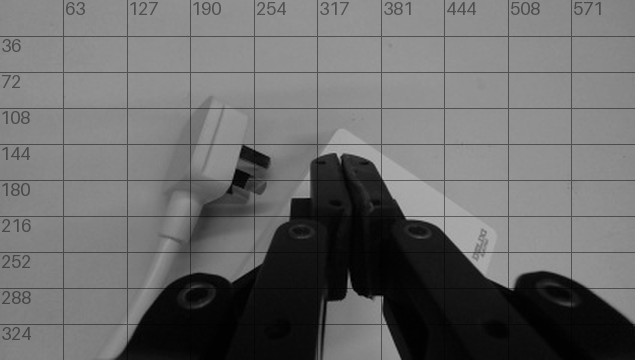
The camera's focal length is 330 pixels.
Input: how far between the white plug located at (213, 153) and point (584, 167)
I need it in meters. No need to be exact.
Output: Roughly 0.22 m.
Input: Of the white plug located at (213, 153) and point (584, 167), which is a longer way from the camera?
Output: Point (584, 167).
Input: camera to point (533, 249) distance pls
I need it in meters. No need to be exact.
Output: Roughly 0.17 m.
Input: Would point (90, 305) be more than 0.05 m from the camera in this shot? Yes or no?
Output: Yes.
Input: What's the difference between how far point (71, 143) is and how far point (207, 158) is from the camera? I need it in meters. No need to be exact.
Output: Roughly 0.02 m.
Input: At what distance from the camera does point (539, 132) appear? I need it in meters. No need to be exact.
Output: Roughly 0.20 m.
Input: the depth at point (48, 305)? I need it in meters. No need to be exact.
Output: Roughly 0.11 m.
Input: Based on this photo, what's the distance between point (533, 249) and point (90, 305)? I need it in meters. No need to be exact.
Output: Roughly 0.20 m.
